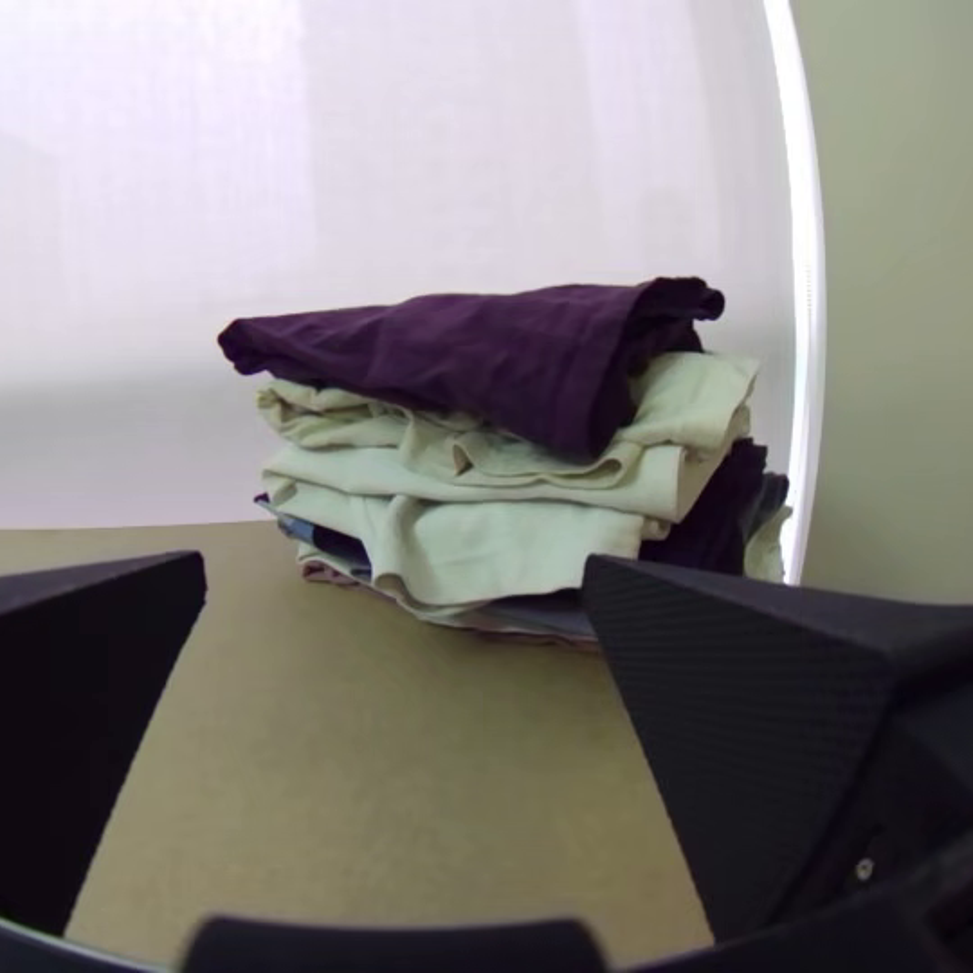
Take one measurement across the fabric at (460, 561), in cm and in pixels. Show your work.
Actual size ~ 5.4 cm
Edge pixels: (457, 607), (466, 505)
Size in pixels = sqrt((466 - 457)**2 + (607 - 505)**2) = 102 px
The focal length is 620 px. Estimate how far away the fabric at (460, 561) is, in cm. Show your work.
Distance from the camera = focal length * actual size / size in pixels = 620 * 5.4 / 102 = 32.8 cm
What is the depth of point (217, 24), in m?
0.55
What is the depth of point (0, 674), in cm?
5.1
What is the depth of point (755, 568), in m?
0.29
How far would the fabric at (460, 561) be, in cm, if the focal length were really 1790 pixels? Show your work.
Distance from the camera = focal length * actual size / size in pixels = 1790 * 5.4 / 102 = 94.8 cm
